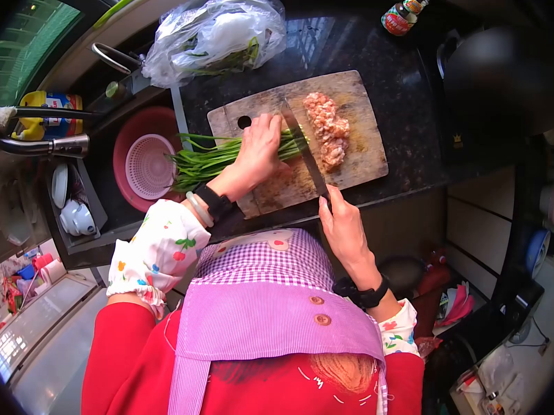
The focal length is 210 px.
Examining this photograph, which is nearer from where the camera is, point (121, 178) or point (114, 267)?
point (114, 267)

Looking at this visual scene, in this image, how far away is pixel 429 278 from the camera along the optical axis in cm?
99.8

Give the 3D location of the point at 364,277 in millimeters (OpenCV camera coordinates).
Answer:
(136, 108, 297)

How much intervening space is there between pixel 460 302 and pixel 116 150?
1703 mm

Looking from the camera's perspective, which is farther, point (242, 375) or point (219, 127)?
point (219, 127)

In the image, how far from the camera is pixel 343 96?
0.389 metres

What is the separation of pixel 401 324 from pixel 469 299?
103.9 cm

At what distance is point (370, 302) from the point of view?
29.7cm

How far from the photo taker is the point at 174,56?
0.319 metres

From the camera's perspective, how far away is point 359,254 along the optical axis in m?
0.303

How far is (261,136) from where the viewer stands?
34.0cm

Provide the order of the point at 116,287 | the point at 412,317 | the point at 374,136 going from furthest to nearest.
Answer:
the point at 374,136, the point at 412,317, the point at 116,287

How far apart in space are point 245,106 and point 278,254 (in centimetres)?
30.1

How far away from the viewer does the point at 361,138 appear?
0.410 m

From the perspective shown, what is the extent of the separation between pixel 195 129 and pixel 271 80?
0.658ft

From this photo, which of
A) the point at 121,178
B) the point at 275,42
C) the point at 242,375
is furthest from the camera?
the point at 121,178

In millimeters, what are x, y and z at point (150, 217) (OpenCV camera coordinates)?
(-176, 15, 259)

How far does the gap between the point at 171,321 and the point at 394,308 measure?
1.100ft

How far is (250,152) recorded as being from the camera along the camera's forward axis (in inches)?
13.12

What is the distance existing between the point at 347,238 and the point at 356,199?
0.616ft

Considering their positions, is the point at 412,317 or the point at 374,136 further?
the point at 374,136

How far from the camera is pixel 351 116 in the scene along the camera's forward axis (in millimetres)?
401

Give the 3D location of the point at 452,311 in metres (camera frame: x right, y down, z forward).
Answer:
(0.966, 0.576, 0.760)
